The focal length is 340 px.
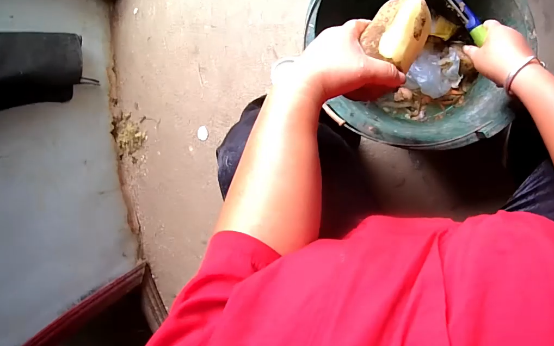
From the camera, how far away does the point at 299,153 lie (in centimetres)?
28.9

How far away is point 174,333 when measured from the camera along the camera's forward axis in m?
0.200

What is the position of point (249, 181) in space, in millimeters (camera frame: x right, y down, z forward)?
(-24, 7, 288)

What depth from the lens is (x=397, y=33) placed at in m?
0.315

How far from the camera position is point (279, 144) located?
286mm

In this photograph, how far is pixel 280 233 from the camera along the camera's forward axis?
26.9 cm

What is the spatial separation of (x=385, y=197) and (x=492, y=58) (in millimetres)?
495

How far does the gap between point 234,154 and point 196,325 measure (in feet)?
0.625

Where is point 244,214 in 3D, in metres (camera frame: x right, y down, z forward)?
(-0.028, 0.033, 0.275)

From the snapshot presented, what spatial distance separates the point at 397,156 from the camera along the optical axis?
2.402 ft

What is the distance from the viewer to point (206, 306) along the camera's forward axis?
211mm

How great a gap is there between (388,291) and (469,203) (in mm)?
660

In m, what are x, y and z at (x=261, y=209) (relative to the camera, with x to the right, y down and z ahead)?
(-0.013, 0.029, 0.270)

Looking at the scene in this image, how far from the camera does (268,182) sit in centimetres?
27.7

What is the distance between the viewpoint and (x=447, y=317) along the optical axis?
0.153 metres
